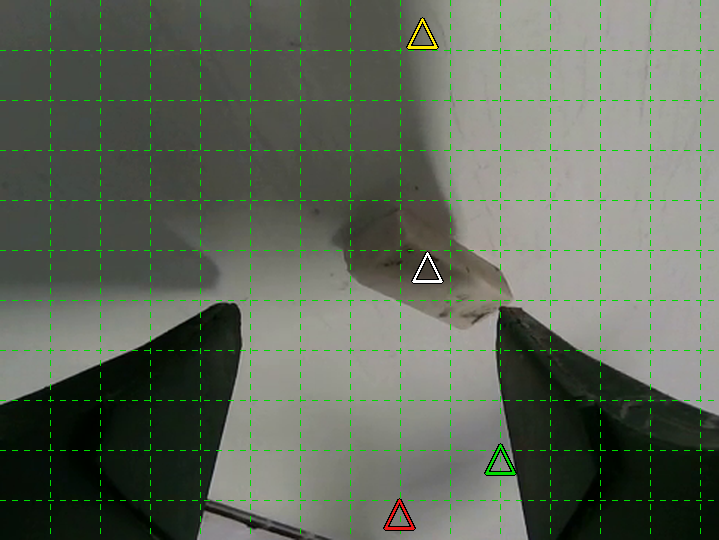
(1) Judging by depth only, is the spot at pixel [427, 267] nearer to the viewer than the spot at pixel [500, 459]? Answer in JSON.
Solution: {"value": true}
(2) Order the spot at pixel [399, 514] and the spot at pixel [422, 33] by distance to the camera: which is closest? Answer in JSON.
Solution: {"value": "spot at pixel [422, 33]"}
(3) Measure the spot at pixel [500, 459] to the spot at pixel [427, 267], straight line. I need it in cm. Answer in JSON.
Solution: {"value_cm": 26.1}
